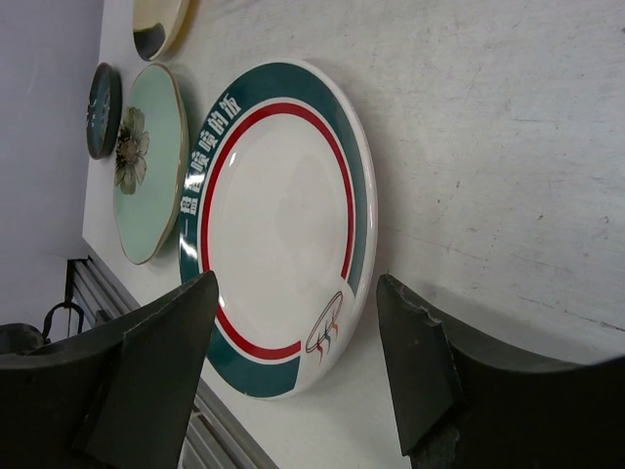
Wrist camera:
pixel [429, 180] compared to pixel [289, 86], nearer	Pixel [429, 180].
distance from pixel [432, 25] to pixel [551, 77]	2.4 inches.
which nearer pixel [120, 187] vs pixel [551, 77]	Pixel [551, 77].
